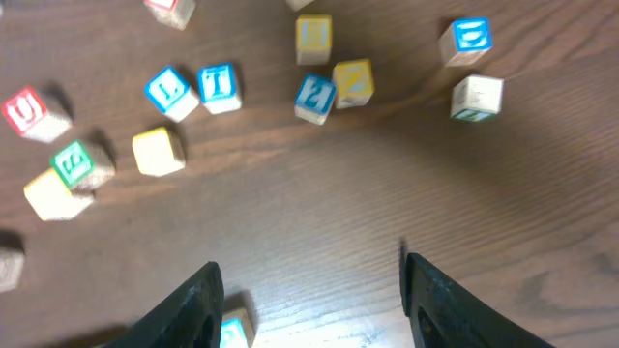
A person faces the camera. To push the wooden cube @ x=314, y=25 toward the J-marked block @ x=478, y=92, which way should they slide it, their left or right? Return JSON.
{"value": "left"}
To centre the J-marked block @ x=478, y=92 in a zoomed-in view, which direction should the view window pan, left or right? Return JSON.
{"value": "right"}
